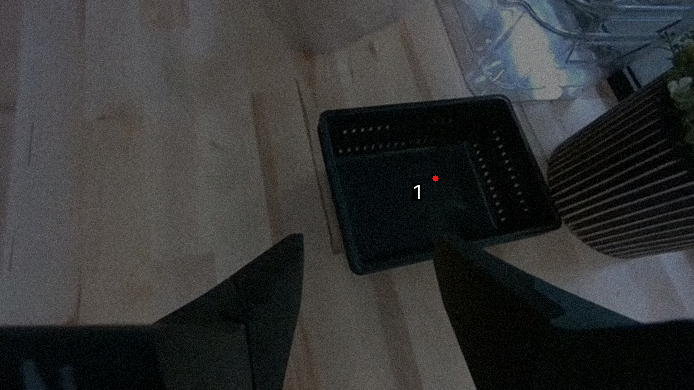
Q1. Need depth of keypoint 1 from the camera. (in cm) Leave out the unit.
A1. 29.9

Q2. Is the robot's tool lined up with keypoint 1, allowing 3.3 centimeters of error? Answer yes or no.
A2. no

